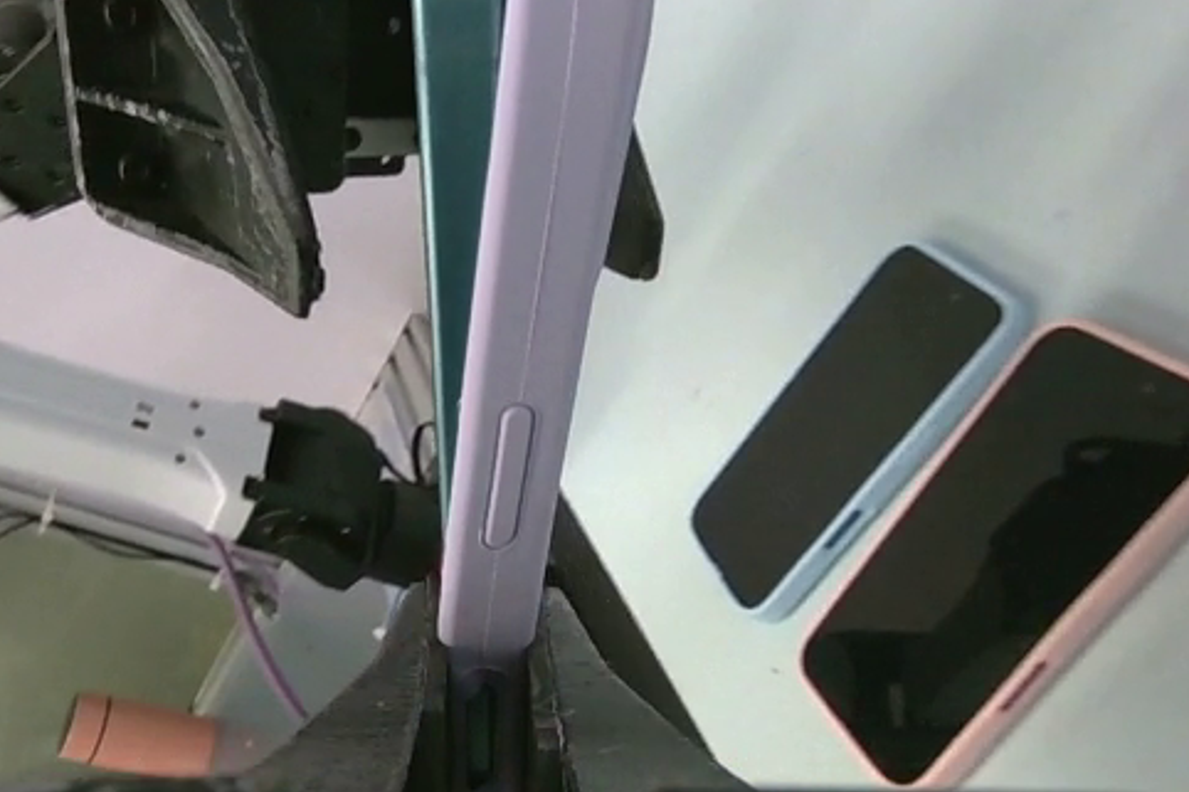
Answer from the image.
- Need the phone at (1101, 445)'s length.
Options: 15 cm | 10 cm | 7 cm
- 15 cm
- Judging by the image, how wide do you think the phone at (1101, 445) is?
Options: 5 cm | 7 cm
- 7 cm
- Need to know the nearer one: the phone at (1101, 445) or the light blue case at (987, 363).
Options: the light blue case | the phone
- the phone
